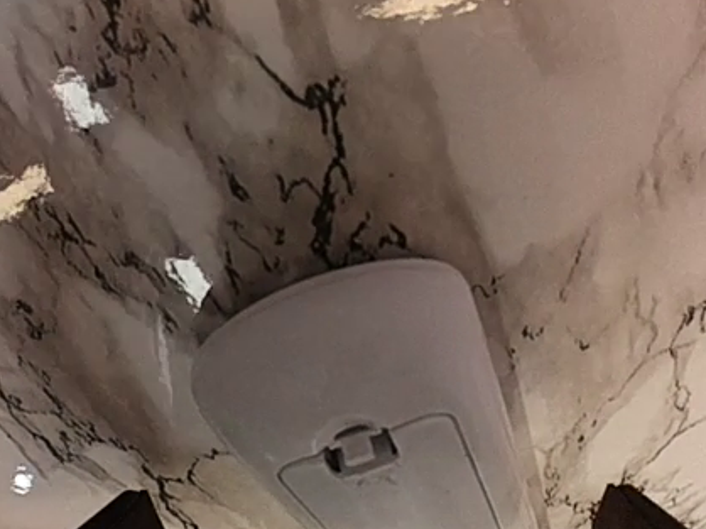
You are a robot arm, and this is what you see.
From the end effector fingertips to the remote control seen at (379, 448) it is 0.028 meters.
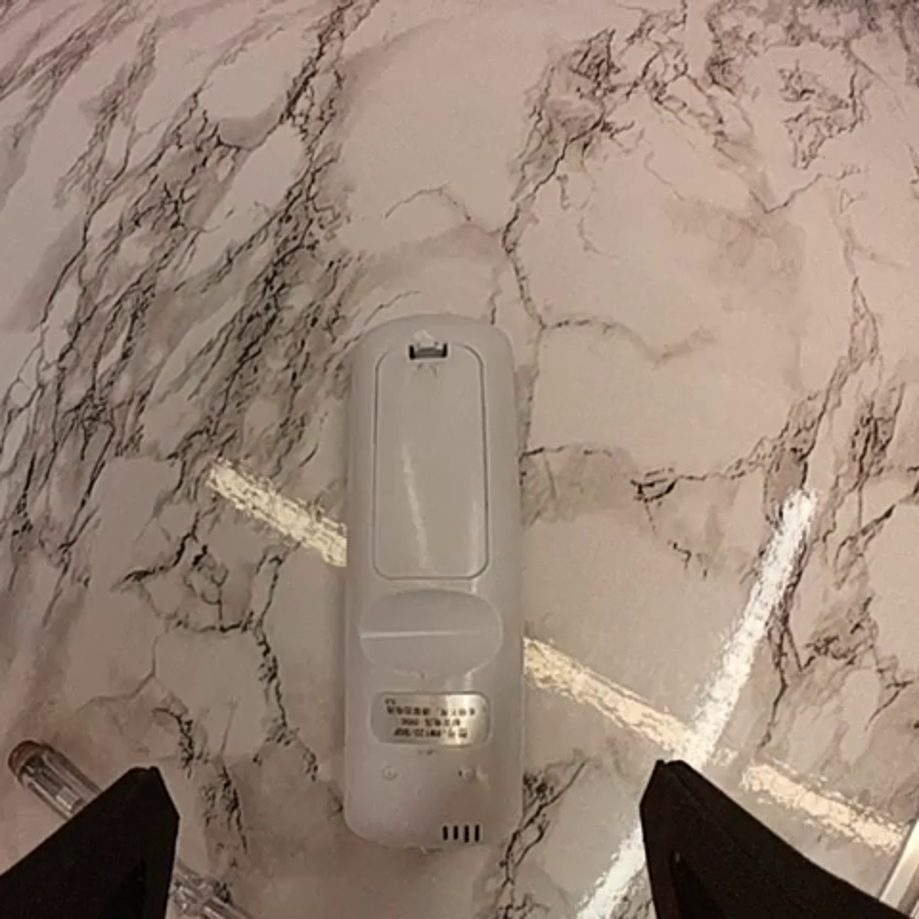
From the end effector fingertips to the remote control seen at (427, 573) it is 0.070 meters.
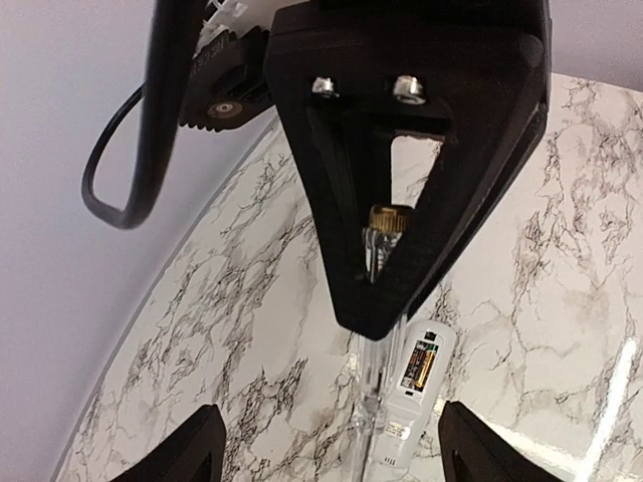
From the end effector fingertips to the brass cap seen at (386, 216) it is 0.063 meters.
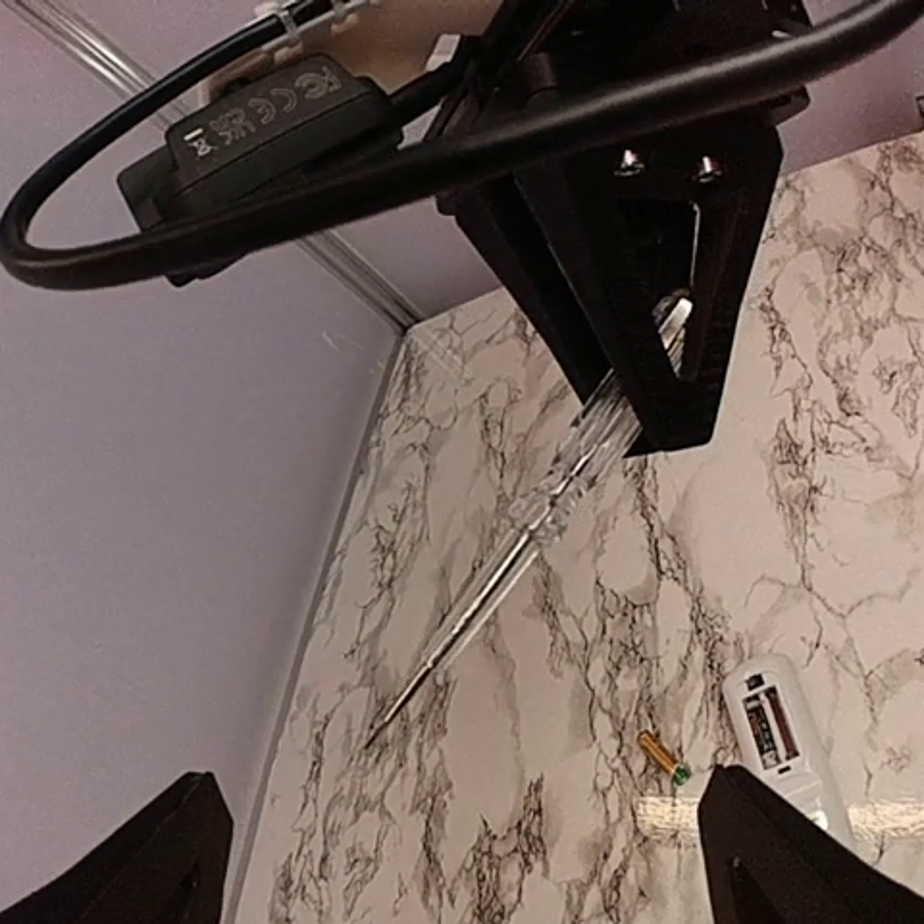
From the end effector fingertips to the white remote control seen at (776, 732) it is 0.298 meters.
